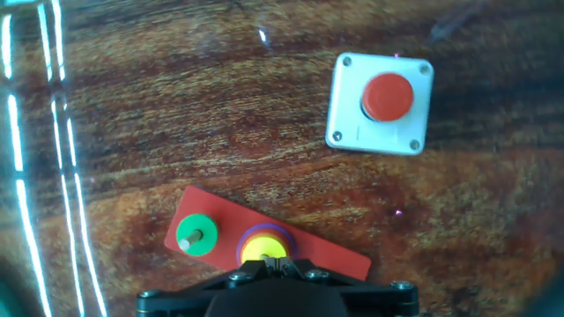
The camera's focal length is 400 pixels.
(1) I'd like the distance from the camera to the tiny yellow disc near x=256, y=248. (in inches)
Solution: 13 inches.
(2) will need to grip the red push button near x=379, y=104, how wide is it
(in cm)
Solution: About 3 centimetres.
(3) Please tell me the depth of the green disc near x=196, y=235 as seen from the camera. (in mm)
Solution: It's roughly 312 millimetres from the lens.
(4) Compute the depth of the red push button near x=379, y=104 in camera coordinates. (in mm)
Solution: That's 267 millimetres.
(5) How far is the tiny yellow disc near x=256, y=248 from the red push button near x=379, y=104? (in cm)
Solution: 15 centimetres
